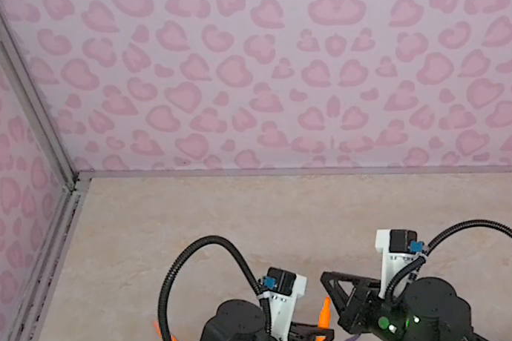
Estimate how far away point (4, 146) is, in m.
1.03
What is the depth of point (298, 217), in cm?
115.9
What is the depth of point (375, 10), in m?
0.99
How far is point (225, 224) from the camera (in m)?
1.14
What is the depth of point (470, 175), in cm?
124.1
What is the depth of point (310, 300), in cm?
72.4
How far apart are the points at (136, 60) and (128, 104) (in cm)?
10.9
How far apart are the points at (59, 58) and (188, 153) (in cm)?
31.6
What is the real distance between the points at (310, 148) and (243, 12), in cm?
34.0
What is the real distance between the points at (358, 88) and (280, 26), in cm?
20.2
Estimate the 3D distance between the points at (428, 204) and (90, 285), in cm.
69.9
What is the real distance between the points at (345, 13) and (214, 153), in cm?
42.5
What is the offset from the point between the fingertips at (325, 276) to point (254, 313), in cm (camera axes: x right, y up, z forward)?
-8.7, -2.6, -15.1
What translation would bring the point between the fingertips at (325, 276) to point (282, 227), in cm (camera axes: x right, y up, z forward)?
-7.6, 6.5, 34.6
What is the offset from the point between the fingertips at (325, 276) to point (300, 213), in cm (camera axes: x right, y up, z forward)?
-3.9, 9.5, 37.2
